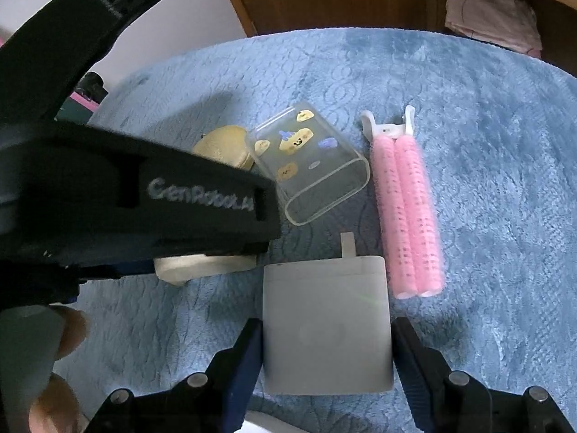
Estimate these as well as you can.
How wide should I open the fingers to get around the white charger at (326, 311), in cm?
5.1 cm.

